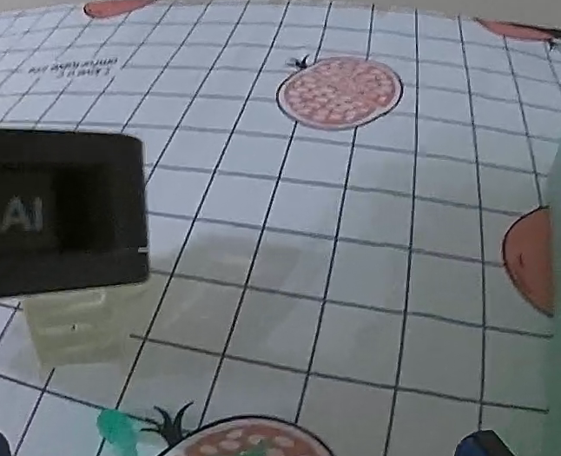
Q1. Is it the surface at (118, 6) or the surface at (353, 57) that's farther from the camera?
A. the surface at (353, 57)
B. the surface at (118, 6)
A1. B.

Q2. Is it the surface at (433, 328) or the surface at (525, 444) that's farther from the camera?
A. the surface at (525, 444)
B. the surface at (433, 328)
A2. B.

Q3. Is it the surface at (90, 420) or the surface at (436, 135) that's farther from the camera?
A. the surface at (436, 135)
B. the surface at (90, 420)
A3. A.

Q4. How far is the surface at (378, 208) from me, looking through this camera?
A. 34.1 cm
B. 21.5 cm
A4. B.

